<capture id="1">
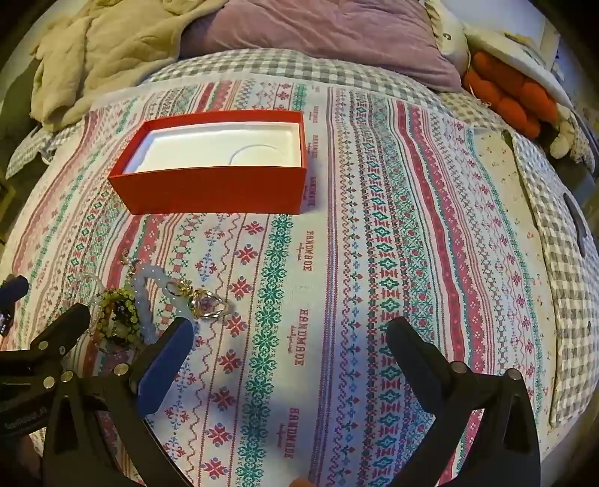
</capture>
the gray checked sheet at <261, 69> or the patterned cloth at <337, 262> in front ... The patterned cloth.
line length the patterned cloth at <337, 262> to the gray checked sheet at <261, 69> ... 38.6 cm.
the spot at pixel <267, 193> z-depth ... 19.1 cm.
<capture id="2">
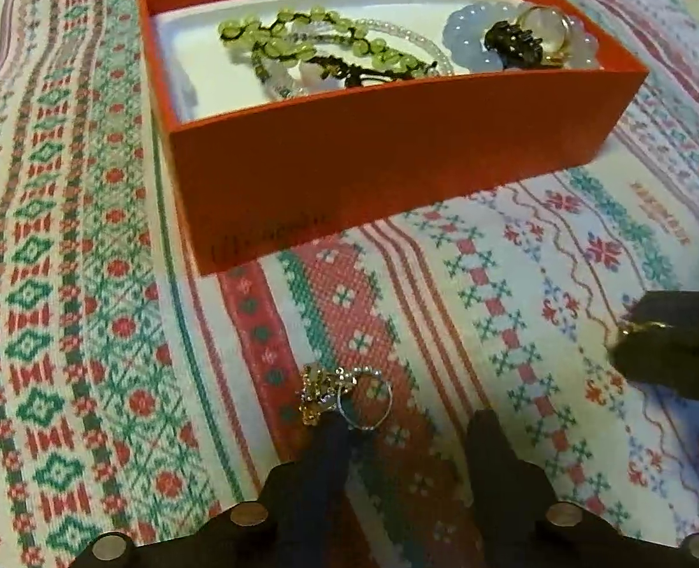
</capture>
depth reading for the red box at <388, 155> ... 13.2 cm.
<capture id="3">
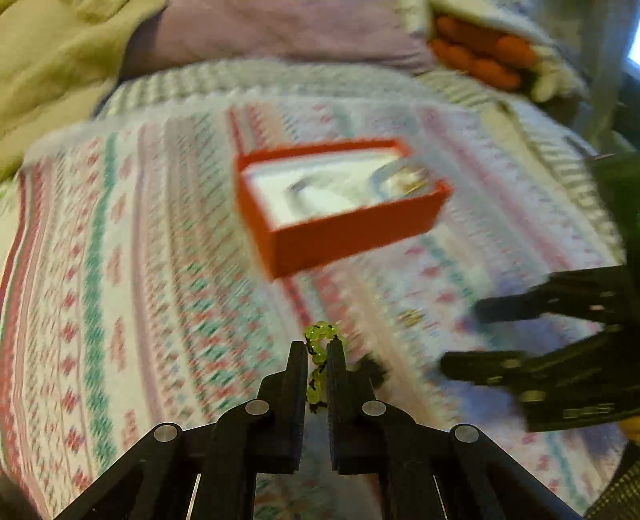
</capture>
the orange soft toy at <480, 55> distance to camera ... 60.7 cm.
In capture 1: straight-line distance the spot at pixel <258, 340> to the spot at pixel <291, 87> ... 36.1 cm.
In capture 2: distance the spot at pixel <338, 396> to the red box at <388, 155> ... 7.1 cm.
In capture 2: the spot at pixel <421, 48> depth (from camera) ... 15.7 cm.
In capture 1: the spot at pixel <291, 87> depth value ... 30.2 cm.
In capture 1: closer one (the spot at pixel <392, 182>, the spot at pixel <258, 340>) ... The spot at pixel <258, 340>.
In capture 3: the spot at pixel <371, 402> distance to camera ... 7.6 cm.
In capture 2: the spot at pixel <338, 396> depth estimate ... 11.8 cm.
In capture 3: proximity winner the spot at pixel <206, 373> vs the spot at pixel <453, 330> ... The spot at pixel <206, 373>.
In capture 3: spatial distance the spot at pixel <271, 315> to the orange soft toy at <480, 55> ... 97.3 cm.
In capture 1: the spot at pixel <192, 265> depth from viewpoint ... 18.2 cm.
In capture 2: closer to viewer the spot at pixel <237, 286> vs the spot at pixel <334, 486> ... The spot at pixel <334, 486>.
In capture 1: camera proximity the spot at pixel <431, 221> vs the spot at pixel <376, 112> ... The spot at pixel <431, 221>.
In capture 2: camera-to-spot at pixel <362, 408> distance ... 11.7 cm.
